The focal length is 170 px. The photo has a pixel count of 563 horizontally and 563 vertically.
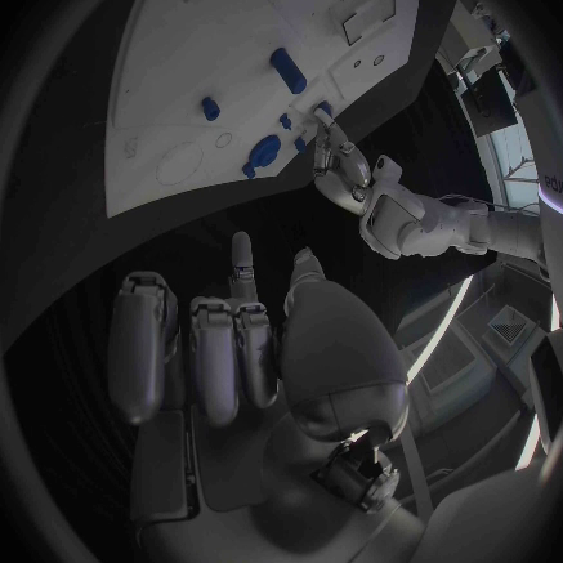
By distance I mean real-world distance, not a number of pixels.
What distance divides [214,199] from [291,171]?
273 millimetres

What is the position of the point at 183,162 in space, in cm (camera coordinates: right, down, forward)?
(-12.2, -11.9, 17.5)

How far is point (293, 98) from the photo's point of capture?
0.193m

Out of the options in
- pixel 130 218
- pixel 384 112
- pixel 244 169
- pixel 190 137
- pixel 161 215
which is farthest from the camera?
pixel 384 112

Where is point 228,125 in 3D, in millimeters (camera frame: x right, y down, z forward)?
(-59, -142, 159)

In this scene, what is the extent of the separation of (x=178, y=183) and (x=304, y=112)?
21.2cm

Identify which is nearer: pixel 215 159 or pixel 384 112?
pixel 215 159

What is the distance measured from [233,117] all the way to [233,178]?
0.513 feet

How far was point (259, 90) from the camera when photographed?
136 mm

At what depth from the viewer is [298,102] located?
197 mm

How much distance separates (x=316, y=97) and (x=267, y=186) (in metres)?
0.287

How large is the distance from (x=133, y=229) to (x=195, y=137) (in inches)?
6.26

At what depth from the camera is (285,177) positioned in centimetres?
49.7

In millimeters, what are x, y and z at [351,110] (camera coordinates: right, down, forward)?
(166, -325, 312)

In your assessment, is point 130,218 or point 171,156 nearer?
point 171,156

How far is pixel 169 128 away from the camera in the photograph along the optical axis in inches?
4.65

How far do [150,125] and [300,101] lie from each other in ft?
0.658

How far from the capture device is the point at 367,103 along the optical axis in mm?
312

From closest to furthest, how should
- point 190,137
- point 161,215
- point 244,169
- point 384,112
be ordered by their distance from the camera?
point 190,137 < point 161,215 < point 244,169 < point 384,112

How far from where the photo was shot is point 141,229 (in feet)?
0.730

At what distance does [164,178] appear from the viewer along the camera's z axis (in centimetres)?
17.1

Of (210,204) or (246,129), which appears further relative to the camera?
(210,204)

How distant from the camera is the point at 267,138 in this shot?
248 mm
